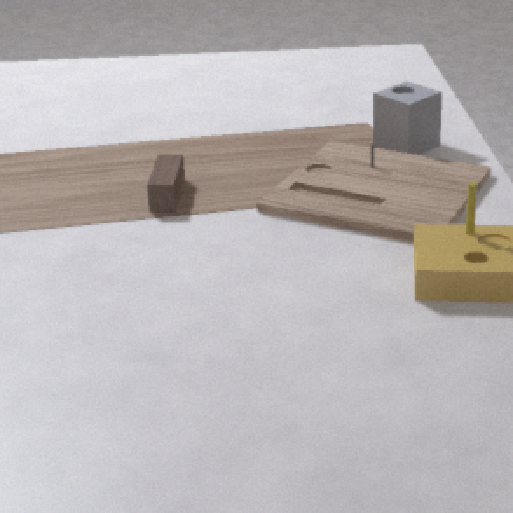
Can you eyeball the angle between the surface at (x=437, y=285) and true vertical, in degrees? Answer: 0
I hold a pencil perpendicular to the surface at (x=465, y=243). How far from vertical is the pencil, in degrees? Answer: 1
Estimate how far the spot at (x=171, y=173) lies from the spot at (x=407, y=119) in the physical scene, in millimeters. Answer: 305
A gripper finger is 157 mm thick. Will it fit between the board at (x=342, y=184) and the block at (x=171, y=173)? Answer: No
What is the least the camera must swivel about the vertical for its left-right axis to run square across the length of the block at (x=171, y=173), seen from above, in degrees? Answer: 4
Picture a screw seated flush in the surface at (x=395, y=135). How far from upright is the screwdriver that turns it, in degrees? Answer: 90
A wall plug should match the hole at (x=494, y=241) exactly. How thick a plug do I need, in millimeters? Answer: 34
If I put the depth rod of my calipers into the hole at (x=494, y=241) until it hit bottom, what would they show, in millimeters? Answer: 3
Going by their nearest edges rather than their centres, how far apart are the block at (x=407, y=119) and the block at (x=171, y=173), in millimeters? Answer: 255
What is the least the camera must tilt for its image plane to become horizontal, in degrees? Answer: 61
